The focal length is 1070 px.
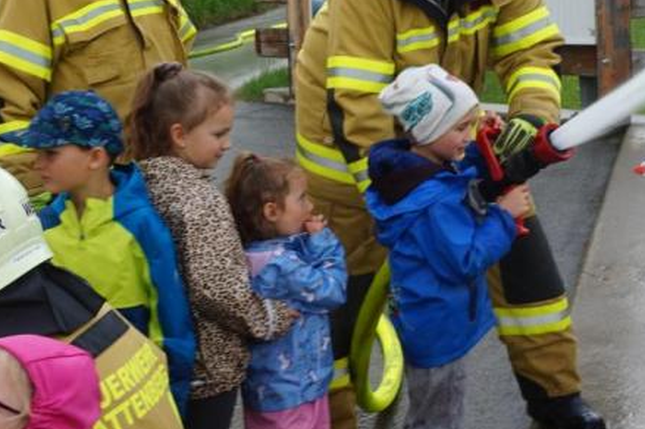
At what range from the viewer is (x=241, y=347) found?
9.99 ft

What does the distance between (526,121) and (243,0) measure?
14.7 metres

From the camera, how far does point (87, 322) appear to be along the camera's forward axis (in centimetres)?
239

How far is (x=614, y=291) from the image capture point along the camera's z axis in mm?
5008

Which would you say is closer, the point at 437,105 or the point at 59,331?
the point at 59,331

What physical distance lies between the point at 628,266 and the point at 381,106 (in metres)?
2.42

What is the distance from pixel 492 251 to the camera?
9.97 feet

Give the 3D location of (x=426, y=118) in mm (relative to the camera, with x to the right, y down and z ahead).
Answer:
(298, -275, 3046)

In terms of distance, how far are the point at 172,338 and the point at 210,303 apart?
131mm

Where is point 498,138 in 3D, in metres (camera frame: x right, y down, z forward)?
(0.53, -0.23, 3.17)

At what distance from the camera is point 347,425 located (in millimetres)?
3748

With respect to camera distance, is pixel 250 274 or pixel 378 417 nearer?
pixel 250 274

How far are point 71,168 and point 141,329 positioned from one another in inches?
18.2

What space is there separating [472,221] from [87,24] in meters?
1.37

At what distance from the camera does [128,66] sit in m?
3.54

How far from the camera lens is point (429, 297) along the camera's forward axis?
124 inches

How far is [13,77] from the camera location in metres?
3.36

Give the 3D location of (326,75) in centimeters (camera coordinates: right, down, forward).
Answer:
(2, -47, 362)

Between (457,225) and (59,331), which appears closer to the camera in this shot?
(59,331)

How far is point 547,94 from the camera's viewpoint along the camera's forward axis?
3.66 m

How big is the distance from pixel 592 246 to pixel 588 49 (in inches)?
111

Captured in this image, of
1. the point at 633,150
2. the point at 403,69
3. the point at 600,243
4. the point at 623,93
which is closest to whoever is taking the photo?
the point at 403,69

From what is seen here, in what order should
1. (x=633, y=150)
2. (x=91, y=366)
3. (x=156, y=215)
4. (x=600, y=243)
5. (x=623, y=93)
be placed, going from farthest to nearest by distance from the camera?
(x=633, y=150), (x=600, y=243), (x=623, y=93), (x=156, y=215), (x=91, y=366)
